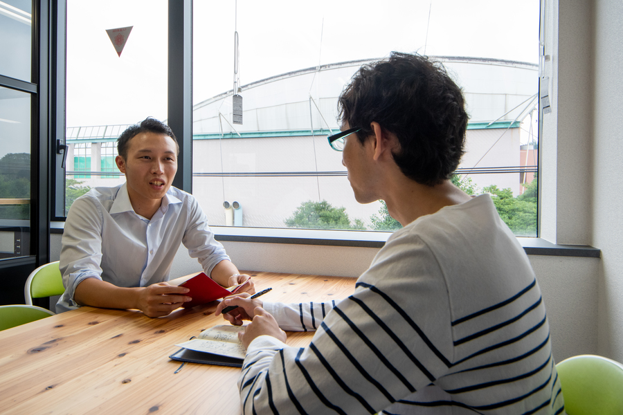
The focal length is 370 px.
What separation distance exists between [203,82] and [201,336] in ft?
6.73

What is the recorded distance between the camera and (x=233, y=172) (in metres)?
2.57

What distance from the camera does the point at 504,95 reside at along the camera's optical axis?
2096mm

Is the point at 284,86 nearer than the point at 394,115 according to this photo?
No

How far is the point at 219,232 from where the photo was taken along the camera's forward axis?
7.59ft

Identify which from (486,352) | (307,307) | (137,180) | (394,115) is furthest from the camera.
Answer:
(137,180)

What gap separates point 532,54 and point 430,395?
2.09 meters

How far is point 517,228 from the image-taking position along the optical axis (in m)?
2.07

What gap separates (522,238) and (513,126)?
619 millimetres

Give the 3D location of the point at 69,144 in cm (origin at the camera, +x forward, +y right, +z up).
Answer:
(305, -198, 52)

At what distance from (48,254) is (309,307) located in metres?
2.36

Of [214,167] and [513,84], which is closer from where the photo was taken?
[513,84]

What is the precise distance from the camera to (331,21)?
231 cm

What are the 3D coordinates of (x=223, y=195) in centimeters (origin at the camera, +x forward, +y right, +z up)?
(260, -61, 8)

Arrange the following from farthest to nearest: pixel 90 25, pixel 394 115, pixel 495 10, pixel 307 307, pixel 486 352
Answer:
pixel 90 25, pixel 495 10, pixel 307 307, pixel 394 115, pixel 486 352

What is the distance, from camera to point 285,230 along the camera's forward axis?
2.37 metres

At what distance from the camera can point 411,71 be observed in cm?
75

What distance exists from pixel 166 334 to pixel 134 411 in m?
0.42

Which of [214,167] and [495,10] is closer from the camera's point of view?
[495,10]

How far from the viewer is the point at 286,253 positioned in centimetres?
209

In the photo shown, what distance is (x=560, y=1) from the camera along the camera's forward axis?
5.73 ft

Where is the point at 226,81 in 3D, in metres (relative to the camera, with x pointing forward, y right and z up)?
(2.57, -0.58, 0.87)

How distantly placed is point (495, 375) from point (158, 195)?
1552 millimetres
